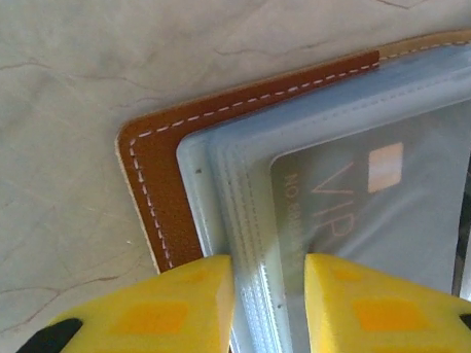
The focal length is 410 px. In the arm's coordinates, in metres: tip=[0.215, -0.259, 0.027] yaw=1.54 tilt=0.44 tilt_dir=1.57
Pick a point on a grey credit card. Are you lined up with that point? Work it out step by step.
Grey credit card: pixel (394, 203)
Going straight down, the gripper lands at: (268, 274)
Error right in the picture ≈ 0.030 m
Error up in the picture ≈ 0.015 m
Picture right, in the arm's axes = (cos(yaw), sin(yaw)) = (cos(1.54), sin(1.54)) = (0.031, 1.000)
Picture up, in the arm's axes = (-sin(yaw), cos(yaw)) = (-1.000, 0.031)
Move = error right × picture right + error up × picture up = 0.030 × (0.031, 1.000) + 0.015 × (-1.000, 0.031) = (-0.014, 0.030) m
Target = tip + move = (0.215, -0.259) + (-0.014, 0.030) = (0.201, -0.229) m
Length of the move = √((-0.014)² + 0.030²) = 0.033 m
Lined up (within 0.02 m)? 0.033 ≥ 0.02, so no
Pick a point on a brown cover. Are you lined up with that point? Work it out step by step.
Brown cover: pixel (147, 172)
Going straight down, the gripper lands at: (268, 274)
Error right in the picture ≈ -0.022 m
Error up in the picture ≈ 0.029 m
Picture right, in the arm's axes = (cos(yaw), sin(yaw)) = (cos(1.54), sin(1.54)) = (0.031, 1.000)
Picture up, in the arm's axes = (-sin(yaw), cos(yaw)) = (-1.000, 0.031)
Move = error right × picture right + error up × picture up = -0.022 × (0.031, 1.000) + 0.029 × (-1.000, 0.031) = (-0.030, -0.021) m
Target = tip + move = (0.215, -0.259) + (-0.030, -0.021) = (0.185, -0.280) m
Length of the move = √((-0.030)² + (-0.021)²) = 0.037 m
Lined up (within 0.02 m)? 0.037 ≥ 0.02, so no
